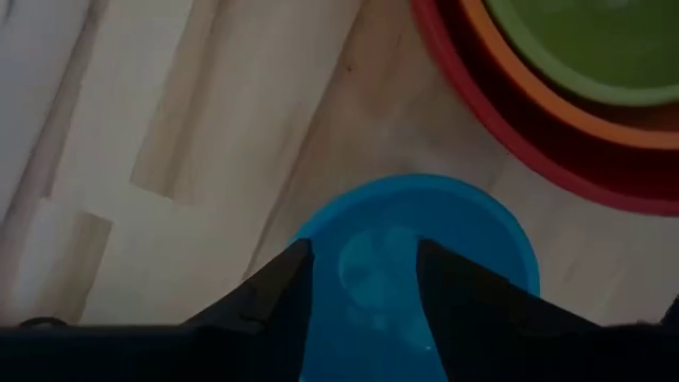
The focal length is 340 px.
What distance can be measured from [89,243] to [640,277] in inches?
16.38

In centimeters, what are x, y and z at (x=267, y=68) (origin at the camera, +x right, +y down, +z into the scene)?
(-4.8, -8.1, 22.0)

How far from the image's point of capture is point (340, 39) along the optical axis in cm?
22.1

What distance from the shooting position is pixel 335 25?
0.219 metres

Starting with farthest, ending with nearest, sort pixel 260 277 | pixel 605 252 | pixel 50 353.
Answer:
pixel 605 252
pixel 260 277
pixel 50 353

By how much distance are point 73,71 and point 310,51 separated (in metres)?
0.146

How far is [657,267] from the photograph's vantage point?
275 millimetres

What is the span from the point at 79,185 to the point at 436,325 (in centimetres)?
24.0

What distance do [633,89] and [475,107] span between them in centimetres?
10.4

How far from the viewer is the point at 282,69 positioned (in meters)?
0.221

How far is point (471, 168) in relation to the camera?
245 millimetres

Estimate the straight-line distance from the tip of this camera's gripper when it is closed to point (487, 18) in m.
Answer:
0.105

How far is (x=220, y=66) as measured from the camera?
217 mm

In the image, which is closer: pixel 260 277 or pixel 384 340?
pixel 260 277

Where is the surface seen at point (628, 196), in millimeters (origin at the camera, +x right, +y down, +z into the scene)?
(133, 1, 158)

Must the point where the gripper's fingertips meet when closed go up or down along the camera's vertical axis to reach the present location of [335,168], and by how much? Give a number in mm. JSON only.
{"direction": "up", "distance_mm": 37}

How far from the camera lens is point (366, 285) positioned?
23.9 cm

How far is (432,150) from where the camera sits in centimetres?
24.0

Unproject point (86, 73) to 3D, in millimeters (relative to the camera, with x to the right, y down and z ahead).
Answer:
(-158, -75, 210)

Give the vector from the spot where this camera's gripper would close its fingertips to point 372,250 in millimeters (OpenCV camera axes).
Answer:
(11, 20, 127)

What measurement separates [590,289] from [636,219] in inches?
2.55

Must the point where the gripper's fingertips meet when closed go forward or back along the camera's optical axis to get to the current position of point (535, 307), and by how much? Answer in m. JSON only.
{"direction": "back", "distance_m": 0.046}

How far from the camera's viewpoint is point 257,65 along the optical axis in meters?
0.219

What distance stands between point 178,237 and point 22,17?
0.516 feet

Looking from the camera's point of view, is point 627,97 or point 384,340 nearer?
point 627,97

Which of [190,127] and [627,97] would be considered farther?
[190,127]

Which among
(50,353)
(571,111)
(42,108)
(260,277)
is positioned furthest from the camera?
(42,108)
